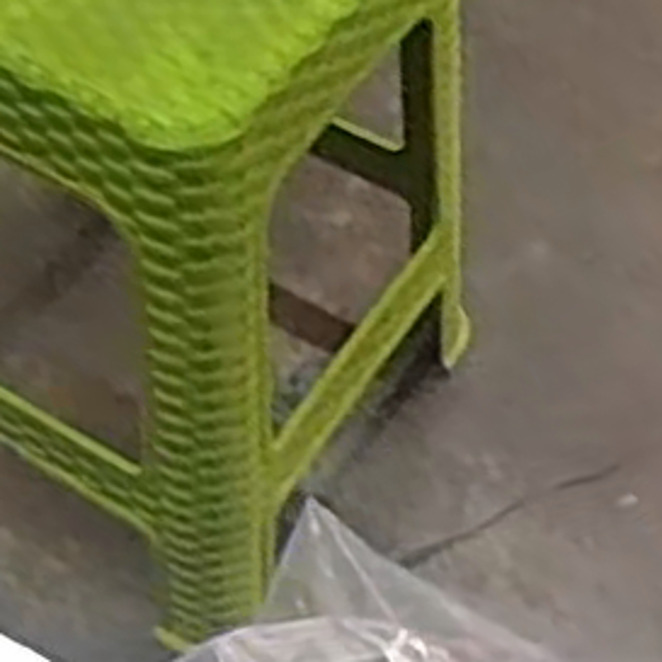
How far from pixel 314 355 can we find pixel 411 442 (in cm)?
14.9

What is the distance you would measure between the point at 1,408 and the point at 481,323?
0.40 meters

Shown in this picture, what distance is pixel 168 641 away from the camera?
1.14 metres

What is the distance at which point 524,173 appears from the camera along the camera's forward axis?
4.558 ft

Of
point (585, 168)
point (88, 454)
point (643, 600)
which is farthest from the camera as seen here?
point (585, 168)

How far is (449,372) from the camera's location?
1.27 metres

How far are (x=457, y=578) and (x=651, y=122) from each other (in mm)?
466

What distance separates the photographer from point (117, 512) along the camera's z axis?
109.3 centimetres

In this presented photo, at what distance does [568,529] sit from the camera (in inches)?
48.29

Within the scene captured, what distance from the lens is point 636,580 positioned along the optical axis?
3.913ft

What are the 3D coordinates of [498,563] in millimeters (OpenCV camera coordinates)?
(122, 169, 1207)

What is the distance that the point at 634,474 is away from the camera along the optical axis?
1.25 metres

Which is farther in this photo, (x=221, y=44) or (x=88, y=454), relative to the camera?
(x=88, y=454)

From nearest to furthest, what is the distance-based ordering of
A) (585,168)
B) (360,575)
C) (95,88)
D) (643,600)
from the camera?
(360,575), (95,88), (643,600), (585,168)

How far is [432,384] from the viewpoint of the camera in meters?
1.27

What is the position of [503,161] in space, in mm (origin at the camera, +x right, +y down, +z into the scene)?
(145, -143, 1397)

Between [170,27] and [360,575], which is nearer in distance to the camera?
[360,575]

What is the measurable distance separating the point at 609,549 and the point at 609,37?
51.7cm

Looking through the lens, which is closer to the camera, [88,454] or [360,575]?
[360,575]

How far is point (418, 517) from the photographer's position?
1.20 metres

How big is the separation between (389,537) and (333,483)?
0.183 ft

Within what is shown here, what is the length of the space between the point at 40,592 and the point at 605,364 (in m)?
0.47

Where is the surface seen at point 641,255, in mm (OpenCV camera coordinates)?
(252, -61, 1351)
